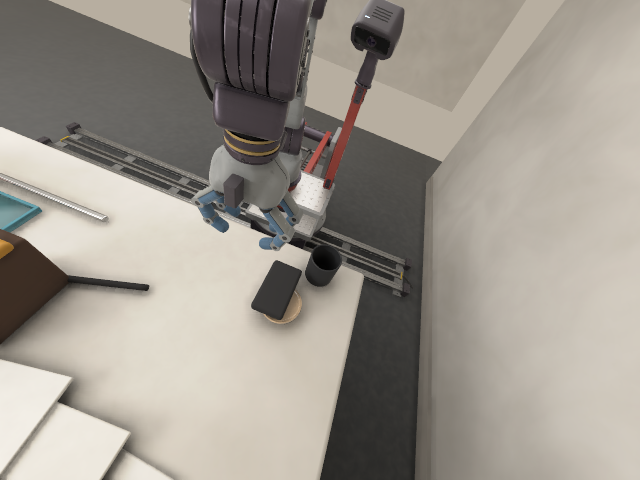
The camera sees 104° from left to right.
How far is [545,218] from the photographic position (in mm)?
1001

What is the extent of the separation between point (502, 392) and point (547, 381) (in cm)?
17.4

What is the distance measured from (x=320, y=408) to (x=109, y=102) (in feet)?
9.12

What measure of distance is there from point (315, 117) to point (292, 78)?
2852 mm

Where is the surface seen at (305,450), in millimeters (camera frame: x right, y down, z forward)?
(-28, 410, 484)

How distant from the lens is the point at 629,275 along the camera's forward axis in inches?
26.43

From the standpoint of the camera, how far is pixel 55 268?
1.667 feet

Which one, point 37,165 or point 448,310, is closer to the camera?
point 37,165

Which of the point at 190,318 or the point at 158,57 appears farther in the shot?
the point at 158,57

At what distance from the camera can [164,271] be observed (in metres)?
0.62

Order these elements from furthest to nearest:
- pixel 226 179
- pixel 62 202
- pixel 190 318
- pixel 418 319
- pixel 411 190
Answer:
pixel 411 190
pixel 418 319
pixel 62 202
pixel 190 318
pixel 226 179

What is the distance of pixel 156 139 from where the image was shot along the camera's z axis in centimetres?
195.2

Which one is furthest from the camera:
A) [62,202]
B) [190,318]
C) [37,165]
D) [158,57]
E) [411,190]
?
[158,57]

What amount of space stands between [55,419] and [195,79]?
10.135ft

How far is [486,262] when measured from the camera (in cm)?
123.3

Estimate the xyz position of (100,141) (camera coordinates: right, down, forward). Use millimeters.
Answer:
(-1548, -695, 1753)

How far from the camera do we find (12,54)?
6.991 feet

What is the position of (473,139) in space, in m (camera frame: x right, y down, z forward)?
(1.183, -0.774, 1.916)

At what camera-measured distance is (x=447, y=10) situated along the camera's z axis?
3.11 metres

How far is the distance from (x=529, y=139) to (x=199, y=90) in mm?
2787

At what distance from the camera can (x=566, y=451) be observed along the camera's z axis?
0.65 metres

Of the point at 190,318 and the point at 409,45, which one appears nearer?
the point at 190,318

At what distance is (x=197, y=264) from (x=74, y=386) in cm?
31.1
